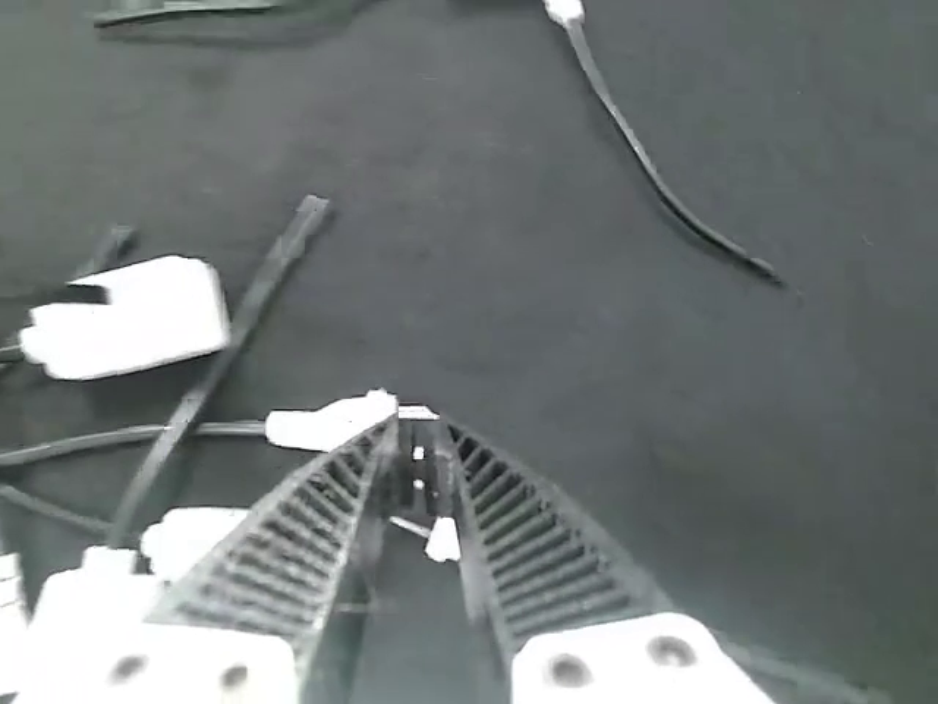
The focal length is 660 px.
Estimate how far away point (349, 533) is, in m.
0.10
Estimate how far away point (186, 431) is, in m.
0.21
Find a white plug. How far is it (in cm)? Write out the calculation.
Pixel: (164, 316)
Opposite edges: (109, 272), (134, 370)
Size in pixels = sqrt((134 - 109)^2 + (370 - 272)^2) = 101 px
True size: about 3.2 cm
Distance from the camera = focal length * true size / size in pixels = 660 * 3.2 / 101 = 20.9 cm
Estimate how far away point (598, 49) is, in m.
0.25
